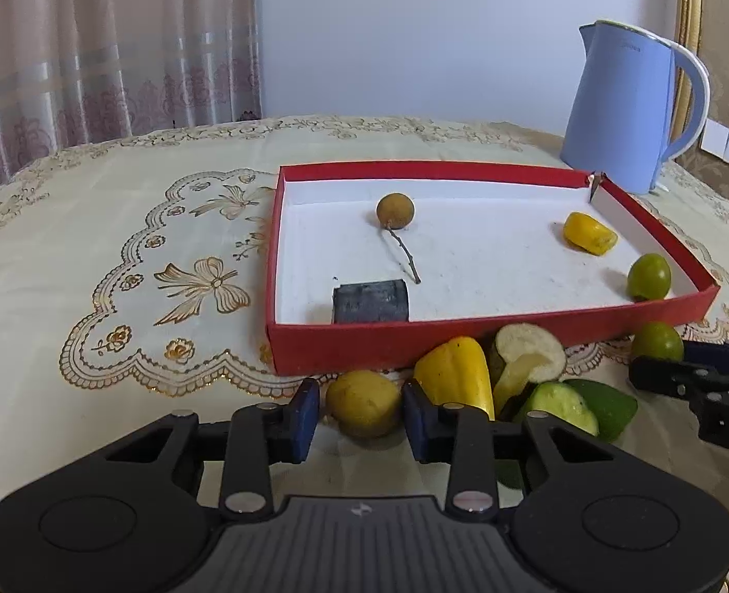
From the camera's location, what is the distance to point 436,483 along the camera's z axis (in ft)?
0.456

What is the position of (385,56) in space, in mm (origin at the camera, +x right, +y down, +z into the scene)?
(65, -730, 1021)

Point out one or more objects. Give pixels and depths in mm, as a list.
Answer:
- yellow fruit [363,403]: 136 mm

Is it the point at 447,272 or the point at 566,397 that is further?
the point at 447,272

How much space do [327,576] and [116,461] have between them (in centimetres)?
5.9

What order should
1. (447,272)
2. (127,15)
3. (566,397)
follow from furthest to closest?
(127,15)
(447,272)
(566,397)

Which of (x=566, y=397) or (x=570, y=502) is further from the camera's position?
(x=566, y=397)

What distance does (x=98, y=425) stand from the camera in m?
0.144

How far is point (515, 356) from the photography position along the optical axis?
151 mm

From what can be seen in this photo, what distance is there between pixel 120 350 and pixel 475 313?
20.3cm

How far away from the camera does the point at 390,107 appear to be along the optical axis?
1.122 metres

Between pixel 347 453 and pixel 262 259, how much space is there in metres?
0.148

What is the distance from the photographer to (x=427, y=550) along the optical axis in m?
0.050

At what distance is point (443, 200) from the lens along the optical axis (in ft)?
1.071

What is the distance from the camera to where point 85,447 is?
134 mm

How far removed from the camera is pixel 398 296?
0.564 feet

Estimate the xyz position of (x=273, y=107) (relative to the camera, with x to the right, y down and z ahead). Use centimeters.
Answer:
(-31.2, -64.9, 119.8)

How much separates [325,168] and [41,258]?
26.1 centimetres
